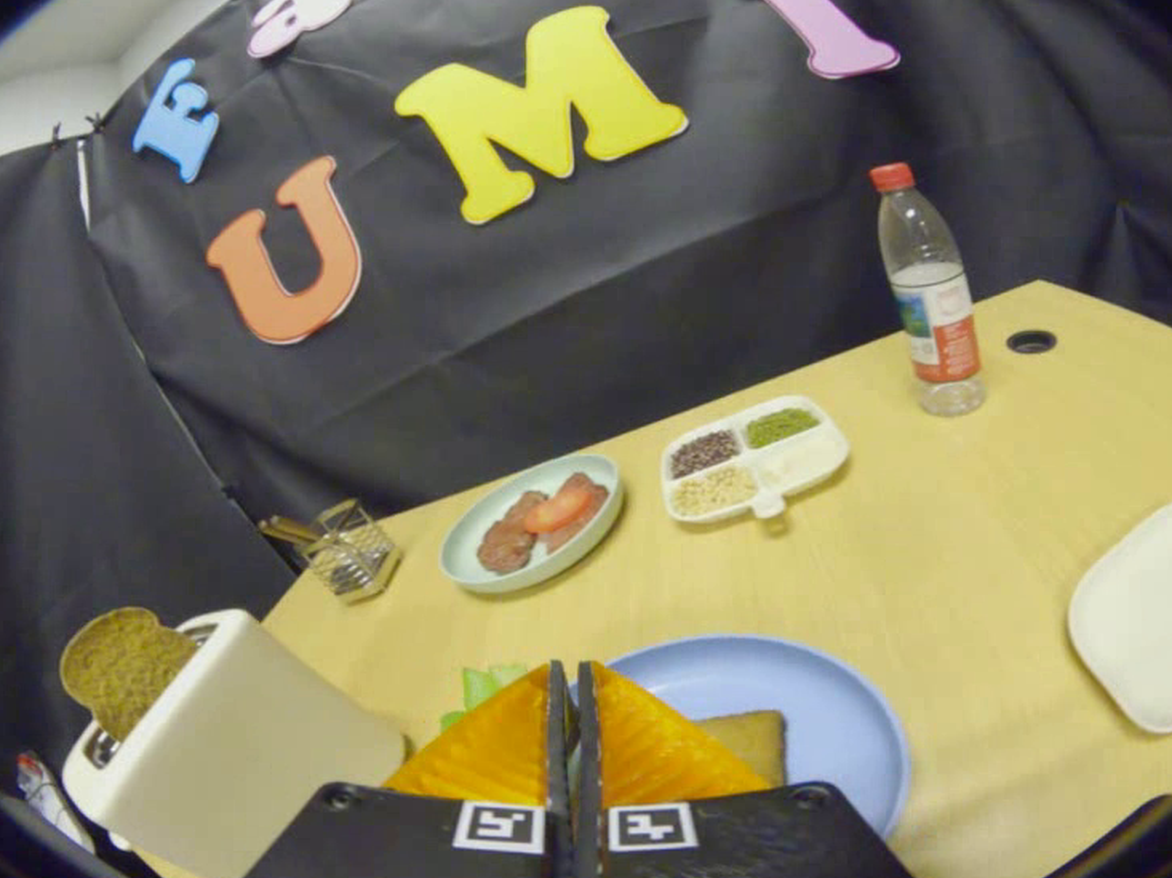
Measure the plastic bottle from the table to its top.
It stands 231 millimetres high.

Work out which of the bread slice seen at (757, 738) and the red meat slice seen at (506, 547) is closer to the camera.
I'd say the bread slice.

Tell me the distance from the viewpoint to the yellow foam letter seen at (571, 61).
544 millimetres or so.

